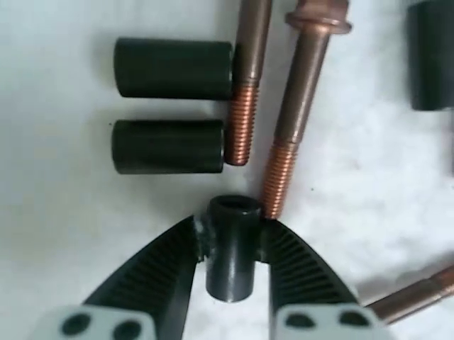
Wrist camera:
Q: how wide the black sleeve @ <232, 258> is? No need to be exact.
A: roughly 21 millimeters
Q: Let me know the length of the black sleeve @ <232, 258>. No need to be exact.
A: Roughly 36 millimeters at its longest.
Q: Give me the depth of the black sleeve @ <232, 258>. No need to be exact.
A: Looks like 104 millimeters.
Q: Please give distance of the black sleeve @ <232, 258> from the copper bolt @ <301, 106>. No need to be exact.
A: ~54 millimeters
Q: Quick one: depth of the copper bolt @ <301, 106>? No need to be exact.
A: About 103 millimeters.
